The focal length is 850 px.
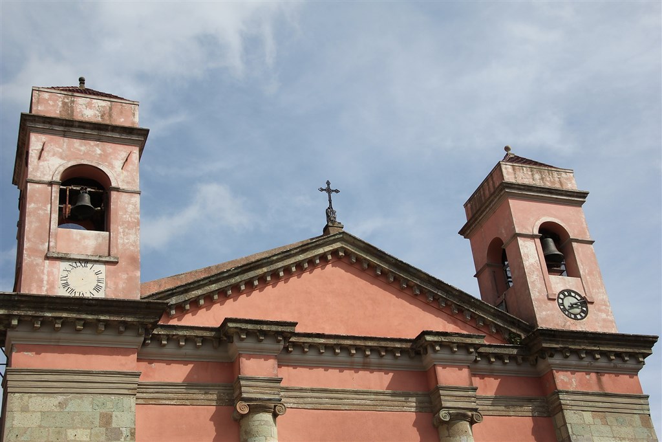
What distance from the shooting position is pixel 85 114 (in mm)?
15406

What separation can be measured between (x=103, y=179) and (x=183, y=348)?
3442 mm

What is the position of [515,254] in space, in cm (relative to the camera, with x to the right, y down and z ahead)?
(372, 66, 1719)

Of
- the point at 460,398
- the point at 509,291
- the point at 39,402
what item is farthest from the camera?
the point at 509,291

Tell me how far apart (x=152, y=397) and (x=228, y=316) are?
1963mm

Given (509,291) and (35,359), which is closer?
(35,359)

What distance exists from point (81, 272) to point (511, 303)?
8505 mm

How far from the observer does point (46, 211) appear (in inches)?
556

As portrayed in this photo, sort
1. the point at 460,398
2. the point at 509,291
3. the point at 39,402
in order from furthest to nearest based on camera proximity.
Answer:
the point at 509,291 → the point at 460,398 → the point at 39,402

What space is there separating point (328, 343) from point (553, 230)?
6.10m

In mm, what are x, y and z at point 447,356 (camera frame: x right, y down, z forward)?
(2047, 2382, 14969)

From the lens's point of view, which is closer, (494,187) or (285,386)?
(285,386)

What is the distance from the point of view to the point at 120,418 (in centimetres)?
1249

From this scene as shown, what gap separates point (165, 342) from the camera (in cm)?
1374

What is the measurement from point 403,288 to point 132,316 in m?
5.26

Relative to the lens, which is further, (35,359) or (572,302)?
(572,302)

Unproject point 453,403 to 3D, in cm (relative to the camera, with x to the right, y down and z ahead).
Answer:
(209, 311, 1453)

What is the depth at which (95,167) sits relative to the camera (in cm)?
1492

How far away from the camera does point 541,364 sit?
15641 mm

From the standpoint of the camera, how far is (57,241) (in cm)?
1391

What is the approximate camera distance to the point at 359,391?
47.6 ft

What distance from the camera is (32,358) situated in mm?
12547

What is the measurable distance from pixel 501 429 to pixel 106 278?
7.23m
